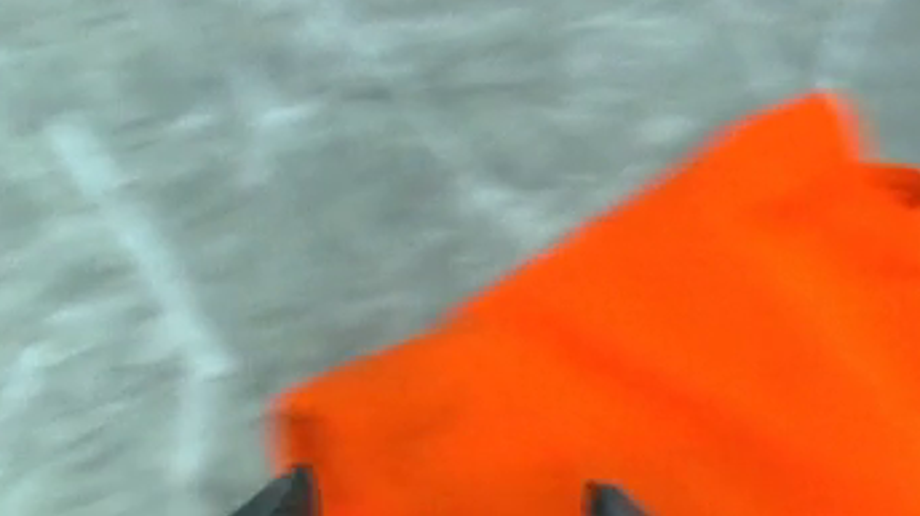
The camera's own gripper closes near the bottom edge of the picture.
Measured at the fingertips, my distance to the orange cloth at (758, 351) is 23.8 cm.
